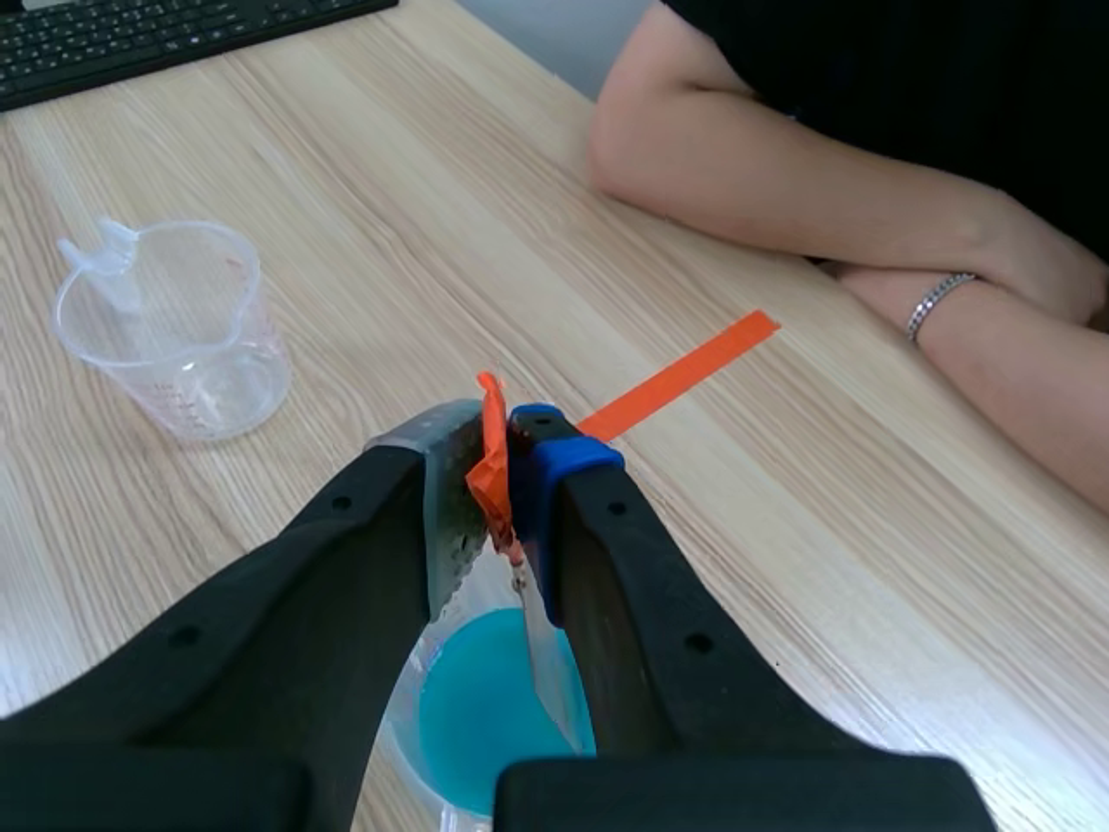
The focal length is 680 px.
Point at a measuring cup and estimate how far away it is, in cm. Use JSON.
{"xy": [163, 307], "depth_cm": 36.6}
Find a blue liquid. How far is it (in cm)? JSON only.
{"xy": [482, 718], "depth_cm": 28.2}
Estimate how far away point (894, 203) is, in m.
0.411
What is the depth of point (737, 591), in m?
0.335
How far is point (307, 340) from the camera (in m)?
0.415
